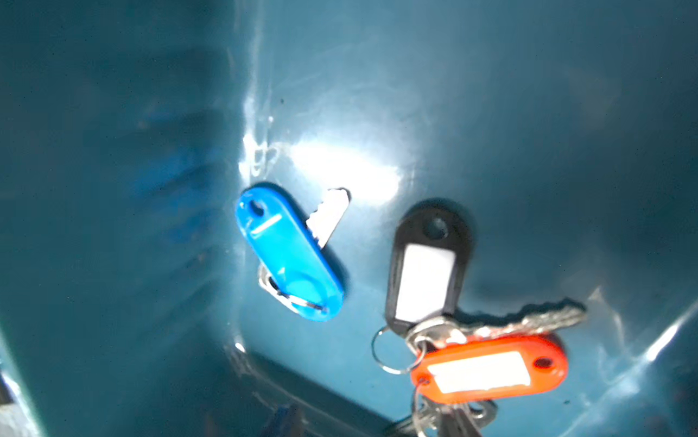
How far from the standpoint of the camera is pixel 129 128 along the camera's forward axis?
3.42 inches

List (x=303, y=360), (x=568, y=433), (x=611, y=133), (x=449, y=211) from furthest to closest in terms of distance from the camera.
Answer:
1. (x=303, y=360)
2. (x=568, y=433)
3. (x=449, y=211)
4. (x=611, y=133)

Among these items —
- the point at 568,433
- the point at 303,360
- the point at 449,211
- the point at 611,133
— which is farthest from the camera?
the point at 303,360

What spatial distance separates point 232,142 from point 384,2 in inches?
2.22

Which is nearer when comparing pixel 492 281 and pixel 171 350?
pixel 492 281

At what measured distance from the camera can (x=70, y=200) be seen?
0.082 m

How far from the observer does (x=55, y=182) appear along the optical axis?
0.078m

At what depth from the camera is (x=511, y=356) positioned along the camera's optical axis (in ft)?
0.353

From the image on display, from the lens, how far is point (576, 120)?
0.078 m

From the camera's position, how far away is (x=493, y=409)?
12.5 cm

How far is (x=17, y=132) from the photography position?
6.8 cm

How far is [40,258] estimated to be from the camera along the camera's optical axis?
81mm

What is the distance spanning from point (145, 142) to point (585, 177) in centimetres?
10.5

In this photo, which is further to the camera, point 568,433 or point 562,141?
point 568,433

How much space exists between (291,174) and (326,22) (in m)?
0.043

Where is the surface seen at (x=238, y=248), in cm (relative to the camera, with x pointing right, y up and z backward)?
(-3.8, -1.0, -13.3)

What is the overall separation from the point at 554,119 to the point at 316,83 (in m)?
0.060

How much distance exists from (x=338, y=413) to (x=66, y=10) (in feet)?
0.505

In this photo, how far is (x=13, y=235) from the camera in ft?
0.245

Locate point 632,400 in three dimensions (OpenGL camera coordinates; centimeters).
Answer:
(8.6, -5.1, -10.4)

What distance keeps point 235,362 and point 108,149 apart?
0.334 feet

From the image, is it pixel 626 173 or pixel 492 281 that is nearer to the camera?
pixel 626 173

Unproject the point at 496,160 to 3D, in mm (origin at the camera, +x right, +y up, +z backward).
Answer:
(38, 14, -89)
